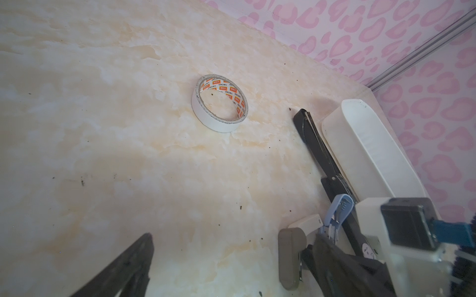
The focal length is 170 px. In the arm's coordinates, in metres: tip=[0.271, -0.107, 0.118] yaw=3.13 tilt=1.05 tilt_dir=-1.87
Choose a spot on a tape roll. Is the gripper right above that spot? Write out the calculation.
Tape roll: pixel (212, 82)
Spot straight below the gripper: (184, 247)
Gap right in the picture ≈ 0.010 m
Gap up in the picture ≈ 0.228 m
Picture right, in the arm's axes = (cos(yaw), sin(yaw)) = (cos(3.13), sin(3.13)) = (-1.000, 0.012)
Picture up, in the arm's axes = (-sin(yaw), cos(yaw)) = (-0.012, -1.000)
Move = gap right × picture right + gap up × picture up = 0.010 × (-1.000, 0.012) + 0.228 × (-0.012, -1.000) = (-0.013, -0.228) m
New position = tip + move = (0.271, -0.107) + (-0.013, -0.228) = (0.258, -0.335) m
Distance to move = √((-0.013)² + (-0.228)²) = 0.228 m
Lined up (within 0.02 m)? 0.228 ≥ 0.02, so no
